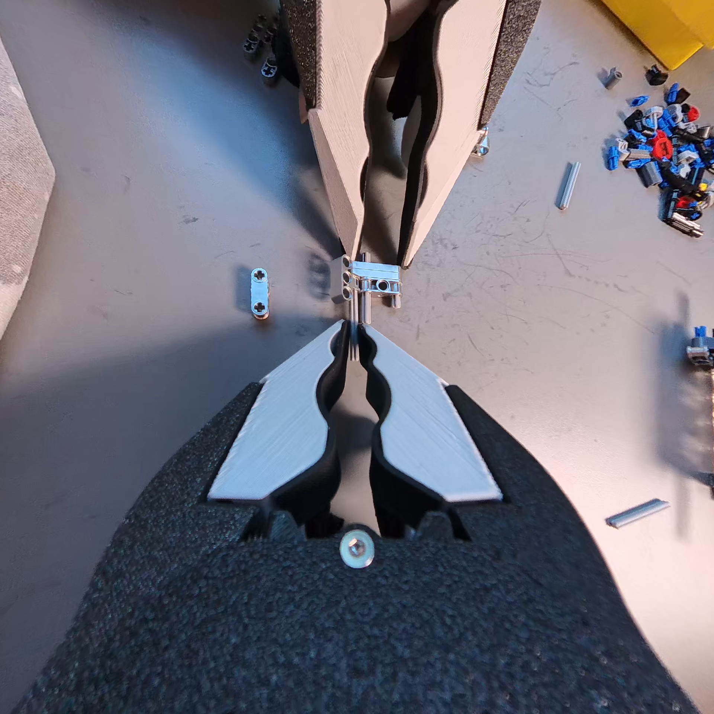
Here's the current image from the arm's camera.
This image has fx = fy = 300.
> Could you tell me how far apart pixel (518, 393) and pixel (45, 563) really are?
22.3 cm
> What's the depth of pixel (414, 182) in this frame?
13.8 cm
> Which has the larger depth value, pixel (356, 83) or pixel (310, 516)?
pixel (356, 83)
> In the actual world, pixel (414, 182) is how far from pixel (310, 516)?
14.1 cm
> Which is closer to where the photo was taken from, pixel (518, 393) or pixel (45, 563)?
pixel (45, 563)
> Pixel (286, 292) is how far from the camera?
15.2 cm
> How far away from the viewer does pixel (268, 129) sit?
16.7 cm
